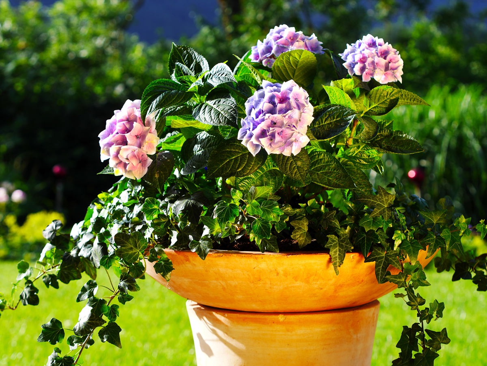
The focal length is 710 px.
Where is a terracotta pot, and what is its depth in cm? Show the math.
Location: (275, 280)
Edges: (148, 273), (425, 265)
Size in the image = √((425 − 148)² + (273 − 265)²) = 277 px
Actual size ≈ 49.4 cm
Depth = focal length × actual size / size in the image = 710 × 49.4 / 277 = 126.6 cm
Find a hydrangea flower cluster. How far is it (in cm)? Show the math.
Location: (129, 141)
Edges: (127, 176), (130, 100)
Size in the image = √((130 − 127)² + (176 − 100)²) = 76 px
Actual size ≈ 13.2 cm
Depth = focal length × actual size / size in the image = 710 × 13.2 / 76 = 123.3 cm
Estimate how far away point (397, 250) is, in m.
1.28
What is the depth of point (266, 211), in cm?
122.6
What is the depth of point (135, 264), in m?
1.28
